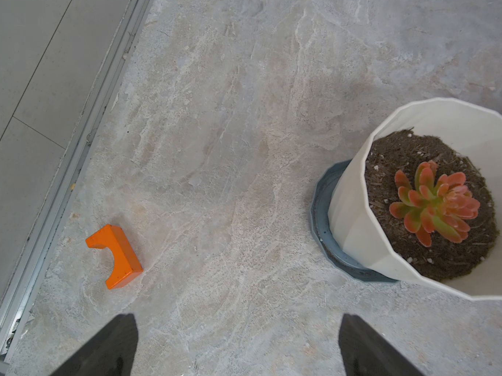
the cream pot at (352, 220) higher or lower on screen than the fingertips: higher
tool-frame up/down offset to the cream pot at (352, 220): down by 2.4 centimeters
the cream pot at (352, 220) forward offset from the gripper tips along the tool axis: 10.0 centimeters
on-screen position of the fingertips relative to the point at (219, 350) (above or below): above
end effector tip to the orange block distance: 21.5 centimeters
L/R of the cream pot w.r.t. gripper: right
